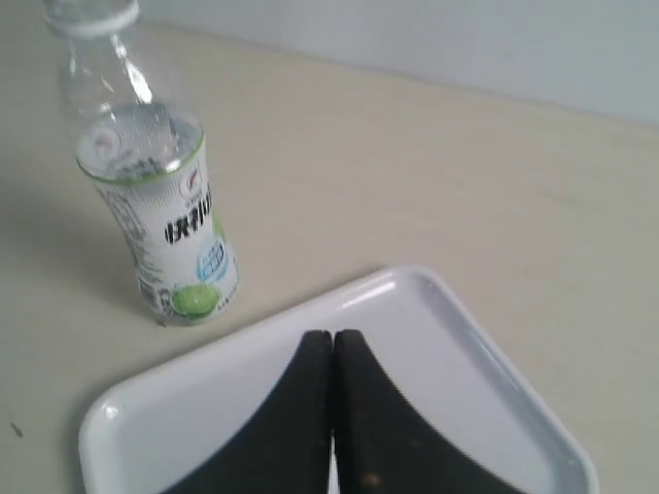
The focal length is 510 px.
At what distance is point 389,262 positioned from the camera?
406 mm

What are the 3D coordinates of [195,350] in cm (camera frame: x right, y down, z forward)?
(-9.1, 8.4, 35.1)

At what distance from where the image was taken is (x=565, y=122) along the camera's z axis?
1.715ft

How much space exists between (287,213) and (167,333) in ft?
0.470

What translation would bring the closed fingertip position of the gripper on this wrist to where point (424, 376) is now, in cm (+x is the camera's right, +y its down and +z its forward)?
(6.3, 6.4, 21.7)

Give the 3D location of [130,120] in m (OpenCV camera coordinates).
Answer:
(-0.097, -0.053, 0.250)

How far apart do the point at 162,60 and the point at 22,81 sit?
16.4 cm

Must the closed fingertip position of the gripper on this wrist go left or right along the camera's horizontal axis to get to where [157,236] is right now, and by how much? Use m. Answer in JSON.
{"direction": "left", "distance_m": 0.103}

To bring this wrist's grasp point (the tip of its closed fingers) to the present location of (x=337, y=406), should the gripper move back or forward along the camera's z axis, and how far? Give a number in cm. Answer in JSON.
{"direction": "back", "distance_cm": 1.9}

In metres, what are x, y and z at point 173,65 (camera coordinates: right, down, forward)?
(-0.189, -0.200, 0.625)

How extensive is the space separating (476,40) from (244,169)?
10.36 inches

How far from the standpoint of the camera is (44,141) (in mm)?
528

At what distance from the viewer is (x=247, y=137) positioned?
52.3 centimetres

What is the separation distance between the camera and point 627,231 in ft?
1.379

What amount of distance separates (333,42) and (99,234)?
33.2cm

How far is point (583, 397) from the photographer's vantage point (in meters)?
0.326

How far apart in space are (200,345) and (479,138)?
33.3cm

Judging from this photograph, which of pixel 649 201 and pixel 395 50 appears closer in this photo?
pixel 649 201

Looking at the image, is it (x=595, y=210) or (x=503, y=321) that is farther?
(x=595, y=210)

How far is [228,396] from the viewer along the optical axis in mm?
332

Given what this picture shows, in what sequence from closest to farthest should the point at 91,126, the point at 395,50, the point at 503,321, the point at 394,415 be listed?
the point at 394,415 < the point at 91,126 < the point at 503,321 < the point at 395,50

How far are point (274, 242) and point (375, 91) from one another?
24.5 centimetres

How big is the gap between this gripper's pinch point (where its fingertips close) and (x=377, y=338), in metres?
0.244

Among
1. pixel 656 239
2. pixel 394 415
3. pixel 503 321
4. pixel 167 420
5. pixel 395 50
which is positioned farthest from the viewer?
pixel 395 50

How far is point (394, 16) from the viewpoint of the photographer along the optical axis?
525 mm

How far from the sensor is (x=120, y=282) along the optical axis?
0.401m
